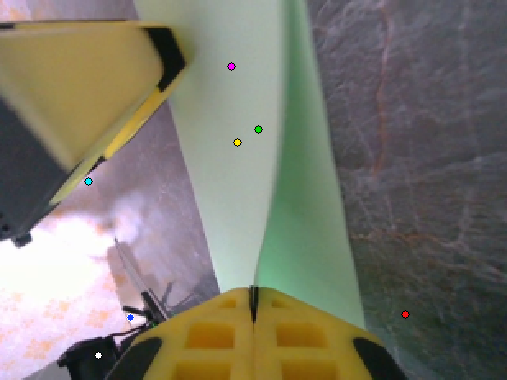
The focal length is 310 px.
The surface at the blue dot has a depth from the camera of 62.5 cm.
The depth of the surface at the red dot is 7.5 cm.
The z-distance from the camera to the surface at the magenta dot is 9.7 cm.
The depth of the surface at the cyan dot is 65.1 cm.
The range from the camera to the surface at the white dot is 42.5 cm.
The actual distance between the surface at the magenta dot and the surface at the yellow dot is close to 2.6 cm.
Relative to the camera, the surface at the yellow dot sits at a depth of 11.0 cm.
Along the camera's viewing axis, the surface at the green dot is 9.8 cm out.
